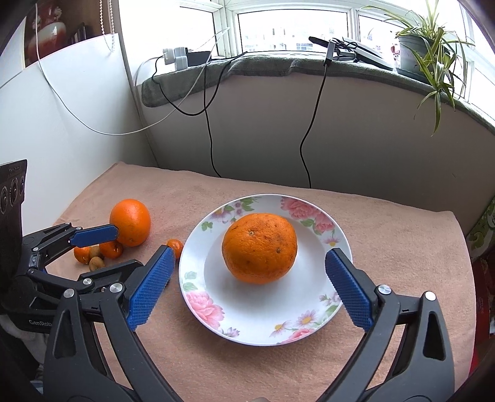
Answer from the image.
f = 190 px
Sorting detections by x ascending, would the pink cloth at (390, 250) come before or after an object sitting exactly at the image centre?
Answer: after
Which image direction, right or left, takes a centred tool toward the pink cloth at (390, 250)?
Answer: right
